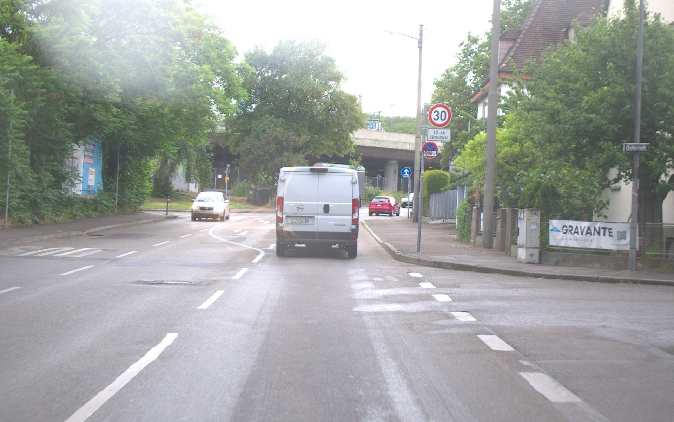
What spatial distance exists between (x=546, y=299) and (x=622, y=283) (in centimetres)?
424

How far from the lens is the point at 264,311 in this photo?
1642 centimetres

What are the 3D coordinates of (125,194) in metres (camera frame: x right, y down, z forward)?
(-9.36, -0.52, 53.76)

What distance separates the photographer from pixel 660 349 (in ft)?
42.2

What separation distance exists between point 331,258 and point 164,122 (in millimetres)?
23732

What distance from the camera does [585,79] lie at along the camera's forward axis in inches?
994

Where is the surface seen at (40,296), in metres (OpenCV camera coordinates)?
(-4.34, 1.31, 17.77)

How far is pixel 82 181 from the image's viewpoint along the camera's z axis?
43852 mm

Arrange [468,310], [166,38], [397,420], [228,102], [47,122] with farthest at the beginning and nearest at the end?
[228,102]
[166,38]
[47,122]
[468,310]
[397,420]

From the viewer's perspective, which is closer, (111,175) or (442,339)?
(442,339)

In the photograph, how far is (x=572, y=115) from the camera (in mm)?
25268

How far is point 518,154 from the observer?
33.3 m

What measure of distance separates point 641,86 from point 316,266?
26.6ft

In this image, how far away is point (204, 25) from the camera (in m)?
53.3

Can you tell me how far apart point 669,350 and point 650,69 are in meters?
12.8

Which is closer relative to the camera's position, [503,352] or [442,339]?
[503,352]

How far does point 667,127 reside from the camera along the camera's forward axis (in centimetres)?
2467

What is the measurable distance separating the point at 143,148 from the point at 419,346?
4666 cm

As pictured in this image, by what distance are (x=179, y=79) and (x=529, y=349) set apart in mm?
36598

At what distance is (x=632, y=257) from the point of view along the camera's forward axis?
2474 centimetres

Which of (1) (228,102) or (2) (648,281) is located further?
(1) (228,102)

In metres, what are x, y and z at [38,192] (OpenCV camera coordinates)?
(-9.78, -0.46, 39.74)

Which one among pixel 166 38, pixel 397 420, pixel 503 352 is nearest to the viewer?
pixel 397 420
